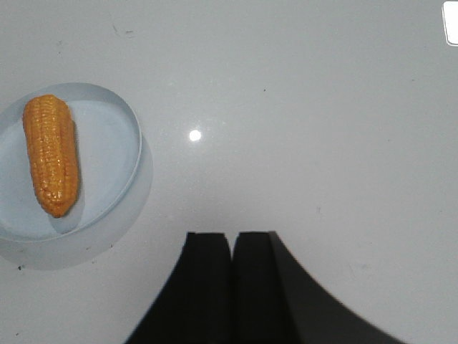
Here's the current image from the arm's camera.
Operator: I need the length of the corn at (50, 154). I need it in m. Roughly is fine. Format: JSON
Robot: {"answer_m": 0.13}
Operator: Distance, the plate at (114, 154) to the corn at (50, 154) (m)? Roughly is fine. Format: JSON
Robot: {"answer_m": 0.06}
